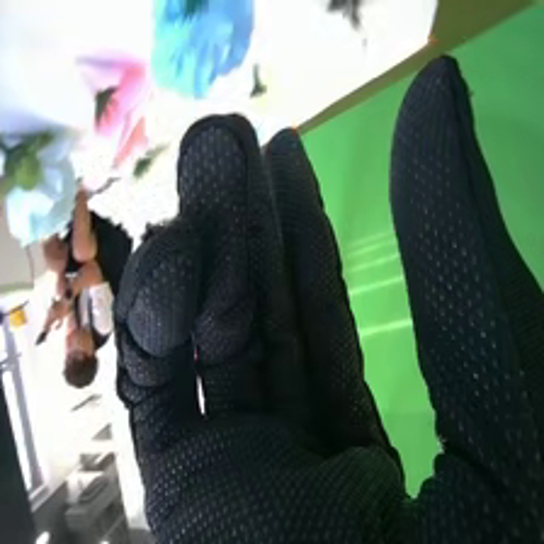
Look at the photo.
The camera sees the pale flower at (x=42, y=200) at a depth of 0.166m.
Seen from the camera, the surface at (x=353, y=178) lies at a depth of 1.174m.
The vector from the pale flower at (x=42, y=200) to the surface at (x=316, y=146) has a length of 1.134m.
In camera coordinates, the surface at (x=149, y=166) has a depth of 0.252m.
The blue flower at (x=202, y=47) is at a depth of 0.110m.
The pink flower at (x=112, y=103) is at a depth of 0.144m.
